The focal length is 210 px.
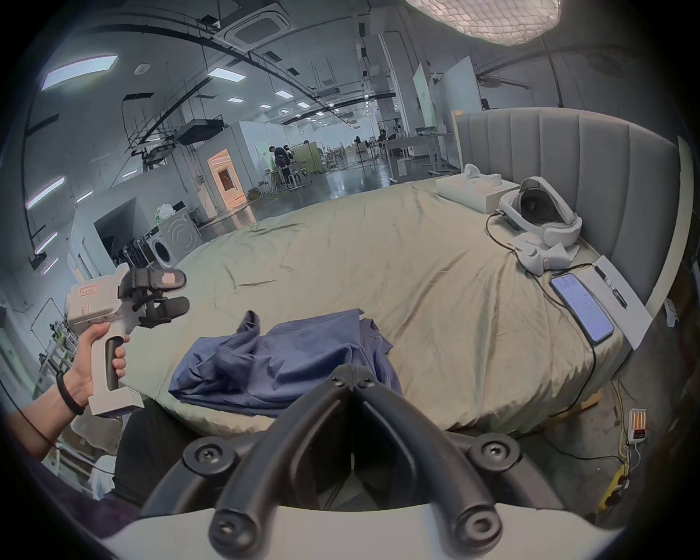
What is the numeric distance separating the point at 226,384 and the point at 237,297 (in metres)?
0.304

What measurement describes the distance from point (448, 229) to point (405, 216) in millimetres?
179

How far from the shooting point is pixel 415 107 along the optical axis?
13.338 feet

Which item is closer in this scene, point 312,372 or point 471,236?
point 312,372

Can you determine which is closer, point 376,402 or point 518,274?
point 376,402

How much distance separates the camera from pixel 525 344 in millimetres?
218

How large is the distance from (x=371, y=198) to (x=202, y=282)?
81.5 centimetres

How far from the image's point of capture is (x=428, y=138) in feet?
8.767

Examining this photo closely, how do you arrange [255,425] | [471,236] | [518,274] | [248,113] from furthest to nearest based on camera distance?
[248,113] → [471,236] → [518,274] → [255,425]

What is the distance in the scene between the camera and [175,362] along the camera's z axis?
1.159 feet

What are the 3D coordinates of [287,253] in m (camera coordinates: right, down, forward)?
(-0.201, -0.086, 0.648)

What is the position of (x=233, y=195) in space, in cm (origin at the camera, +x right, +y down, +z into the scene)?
(-428.3, -311.0, 642.3)

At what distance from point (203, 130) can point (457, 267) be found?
798.1 centimetres

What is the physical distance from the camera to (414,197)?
2.632ft

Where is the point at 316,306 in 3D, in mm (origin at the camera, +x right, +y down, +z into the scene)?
(-66, 52, 404)

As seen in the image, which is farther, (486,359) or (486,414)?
(486,359)

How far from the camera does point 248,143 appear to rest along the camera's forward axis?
538.3 centimetres

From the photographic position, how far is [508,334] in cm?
24.2

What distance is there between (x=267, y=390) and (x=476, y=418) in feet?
0.872

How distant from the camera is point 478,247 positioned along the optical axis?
16.66 inches

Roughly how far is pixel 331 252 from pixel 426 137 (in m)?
3.279

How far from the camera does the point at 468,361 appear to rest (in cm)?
23.5

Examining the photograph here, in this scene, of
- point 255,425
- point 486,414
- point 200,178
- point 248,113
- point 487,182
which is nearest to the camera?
point 486,414
